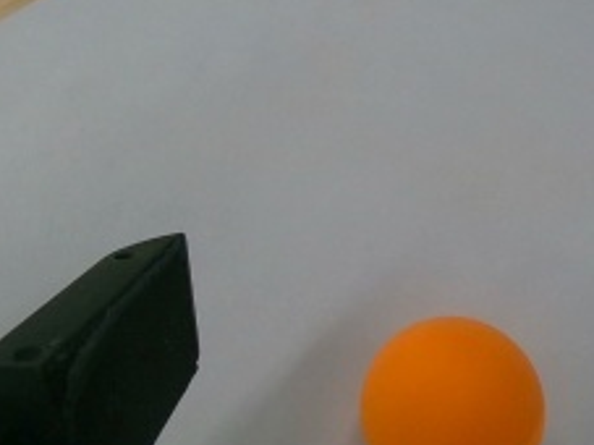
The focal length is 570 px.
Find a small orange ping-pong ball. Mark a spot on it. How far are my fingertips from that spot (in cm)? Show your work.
Where the fingertips would meet: pixel (435, 264), depth ≈ 11.2 cm
Small orange ping-pong ball: pixel (451, 391), depth ≈ 11.3 cm
Ahead = object depth − fingertip depth = 11.3 − 11.2 = 0.1 cm
Right of the fingertips ≈ 0.3 cm
Down from the fingertips ≈ 2.5 cm
Straight-line distance = √(ahead² + right² + down²) = √(0.1² + 0.3² + 2.5²) = 2.5 cm
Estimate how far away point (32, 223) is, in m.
0.16
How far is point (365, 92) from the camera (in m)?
0.20
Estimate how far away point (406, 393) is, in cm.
11.6
